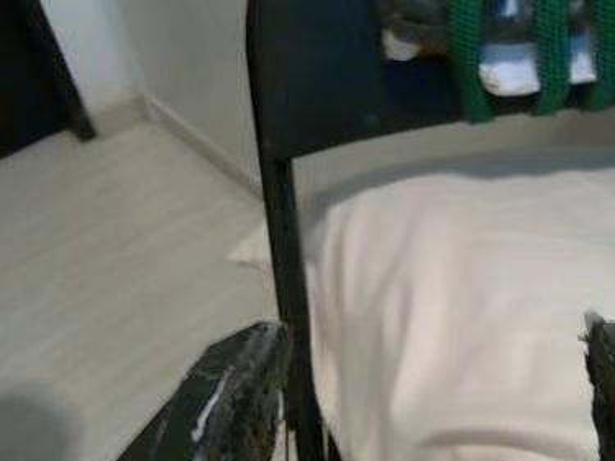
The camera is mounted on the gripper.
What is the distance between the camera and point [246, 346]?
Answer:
It's 3.8 inches away.
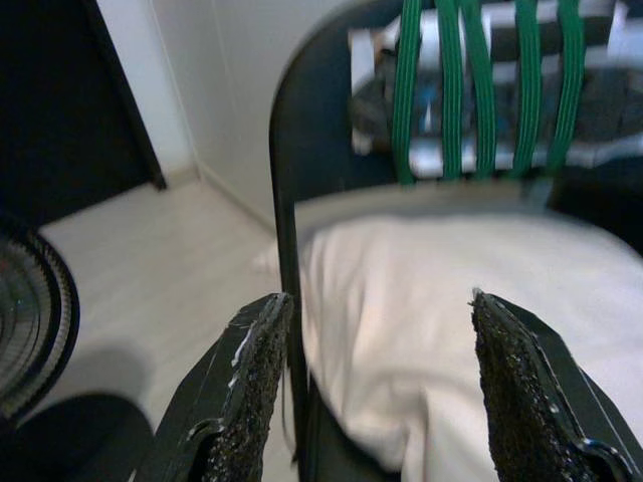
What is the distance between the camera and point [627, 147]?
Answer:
It's 14.0 inches away.
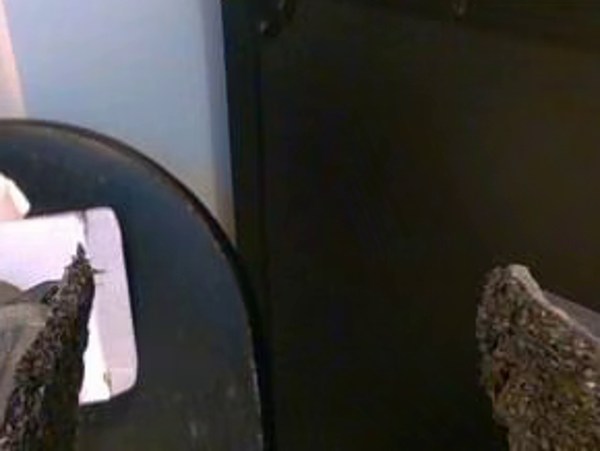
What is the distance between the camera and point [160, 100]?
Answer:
It's 21.0 inches away.
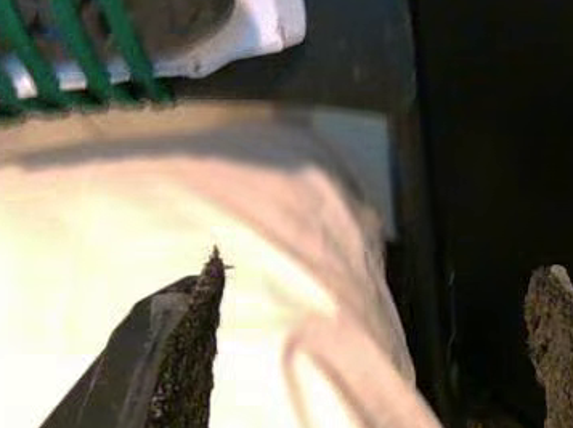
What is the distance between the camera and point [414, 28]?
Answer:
It's 15.6 inches away.
